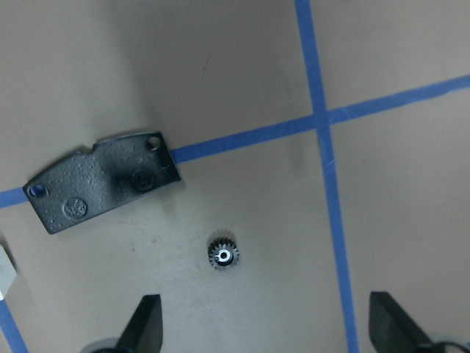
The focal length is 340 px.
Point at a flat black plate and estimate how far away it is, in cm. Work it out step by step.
Pixel: (103, 180)
Edges: (32, 206), (167, 148)
Span in pixels = sqrt((167 - 32)**2 + (206 - 148)**2) = 147 px
Physical span ~ 9.1 cm
Depth = focal length * physical span / span in pixels = 340 * 9.1 / 147 = 21.0 cm
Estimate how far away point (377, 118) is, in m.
0.252
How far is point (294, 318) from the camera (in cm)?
28.1
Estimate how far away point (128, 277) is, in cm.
24.6
